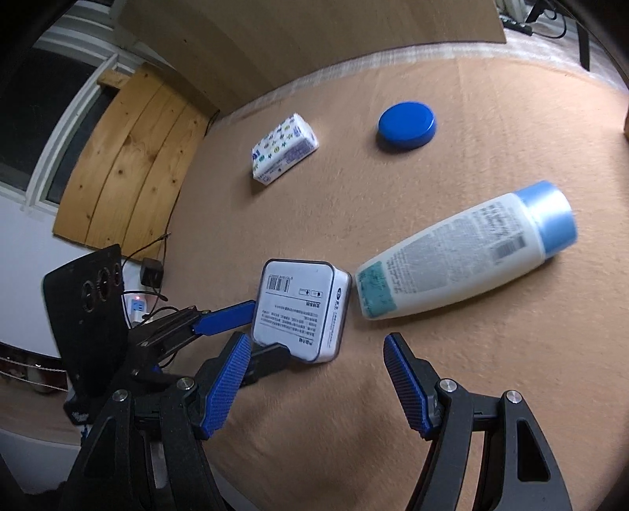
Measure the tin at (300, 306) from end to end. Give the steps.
True size ≈ 6.4 cm
Opposite edges: (292, 355), (309, 261)
Apparent size = √((309 − 292)² + (355 − 261)²) = 96 px
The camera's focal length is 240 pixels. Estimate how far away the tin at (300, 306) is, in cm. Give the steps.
Distance from the camera = focal length × true size / apparent size = 240 × 6.4 / 96 = 16.0 cm
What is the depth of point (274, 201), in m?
0.25
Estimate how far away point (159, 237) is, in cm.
45.7
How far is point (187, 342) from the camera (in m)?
0.17
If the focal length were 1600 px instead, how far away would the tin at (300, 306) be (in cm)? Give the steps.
Distance from the camera = focal length × true size / apparent size = 1600 × 6.4 / 96 = 106.7 cm
